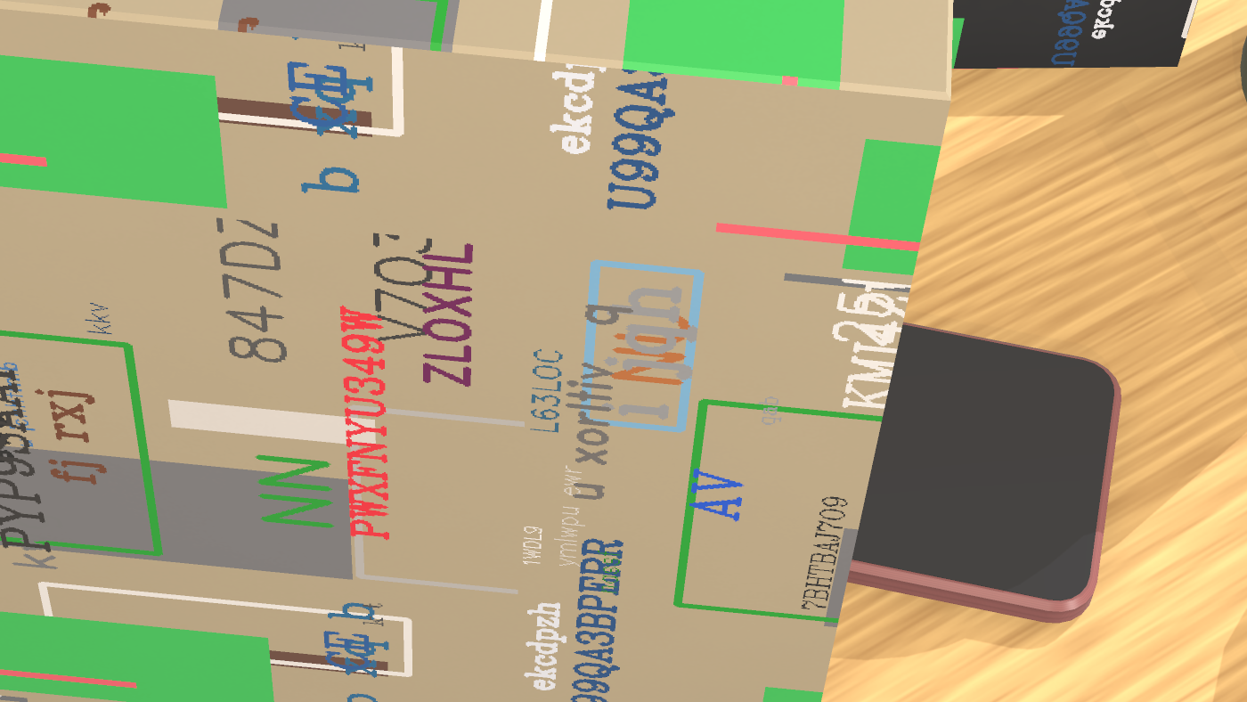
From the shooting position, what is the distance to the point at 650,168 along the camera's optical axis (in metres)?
0.417

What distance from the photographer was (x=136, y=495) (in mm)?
499

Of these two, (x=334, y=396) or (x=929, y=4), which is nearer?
(x=929, y=4)

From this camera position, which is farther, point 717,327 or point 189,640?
point 189,640

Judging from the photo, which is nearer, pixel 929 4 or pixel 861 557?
pixel 929 4

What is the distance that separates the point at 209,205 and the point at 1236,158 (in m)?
0.380

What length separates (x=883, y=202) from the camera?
1.375 feet

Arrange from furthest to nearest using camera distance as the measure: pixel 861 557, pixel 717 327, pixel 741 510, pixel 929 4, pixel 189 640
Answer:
pixel 861 557, pixel 189 640, pixel 741 510, pixel 717 327, pixel 929 4

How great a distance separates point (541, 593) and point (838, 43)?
146mm

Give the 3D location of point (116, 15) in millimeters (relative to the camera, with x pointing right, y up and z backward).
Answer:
(-69, 46, -401)

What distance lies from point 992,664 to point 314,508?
0.210 meters

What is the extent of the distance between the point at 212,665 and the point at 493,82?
0.589ft

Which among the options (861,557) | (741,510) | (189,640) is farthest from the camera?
(861,557)

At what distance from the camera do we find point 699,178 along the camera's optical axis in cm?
41.8

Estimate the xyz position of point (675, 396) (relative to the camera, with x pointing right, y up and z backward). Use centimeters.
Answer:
(0.8, -0.7, -46.2)

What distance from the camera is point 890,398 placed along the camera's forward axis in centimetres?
68.4

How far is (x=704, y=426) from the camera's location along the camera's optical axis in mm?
468

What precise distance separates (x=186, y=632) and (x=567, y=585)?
0.075 m

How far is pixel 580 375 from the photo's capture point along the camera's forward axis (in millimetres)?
460

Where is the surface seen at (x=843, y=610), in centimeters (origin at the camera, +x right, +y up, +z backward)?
(4.9, -5.8, -66.0)

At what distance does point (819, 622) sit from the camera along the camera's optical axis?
0.514 m

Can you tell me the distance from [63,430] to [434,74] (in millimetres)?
116

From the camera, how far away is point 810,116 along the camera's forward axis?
40.5 centimetres
